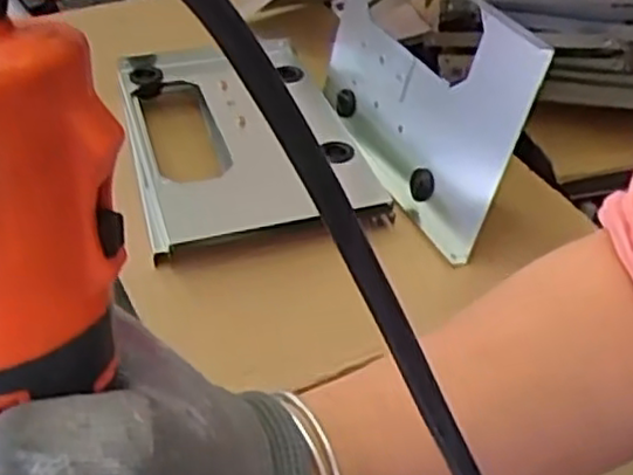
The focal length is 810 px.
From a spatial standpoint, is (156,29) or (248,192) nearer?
(248,192)

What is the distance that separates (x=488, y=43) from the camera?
487 mm

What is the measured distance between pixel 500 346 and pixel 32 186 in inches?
7.77

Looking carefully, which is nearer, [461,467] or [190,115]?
[461,467]

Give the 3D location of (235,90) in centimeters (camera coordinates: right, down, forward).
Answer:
(-6.1, -11.2, 61.9)

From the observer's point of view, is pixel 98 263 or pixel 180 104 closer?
pixel 98 263

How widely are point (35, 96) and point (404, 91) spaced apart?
44.4 cm

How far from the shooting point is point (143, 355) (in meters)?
0.217

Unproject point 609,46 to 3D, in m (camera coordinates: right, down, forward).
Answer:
(0.223, -0.146, 0.616)

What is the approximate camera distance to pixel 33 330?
0.536 ft

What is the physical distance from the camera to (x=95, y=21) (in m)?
0.808

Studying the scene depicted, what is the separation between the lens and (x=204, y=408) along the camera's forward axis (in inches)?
8.18

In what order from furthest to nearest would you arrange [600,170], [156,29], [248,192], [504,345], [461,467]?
[156,29]
[600,170]
[248,192]
[504,345]
[461,467]

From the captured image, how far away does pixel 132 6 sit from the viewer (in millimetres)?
816

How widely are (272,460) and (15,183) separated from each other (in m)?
0.120

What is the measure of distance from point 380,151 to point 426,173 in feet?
0.210

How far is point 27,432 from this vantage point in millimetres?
161

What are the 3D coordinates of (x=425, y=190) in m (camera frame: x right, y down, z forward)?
(0.075, -0.032, 0.556)

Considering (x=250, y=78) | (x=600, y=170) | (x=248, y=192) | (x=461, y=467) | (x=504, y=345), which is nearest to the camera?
(x=250, y=78)

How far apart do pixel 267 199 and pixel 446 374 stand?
0.285 m

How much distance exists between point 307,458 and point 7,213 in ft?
0.433

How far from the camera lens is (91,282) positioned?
16.7cm

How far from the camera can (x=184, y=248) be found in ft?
1.637
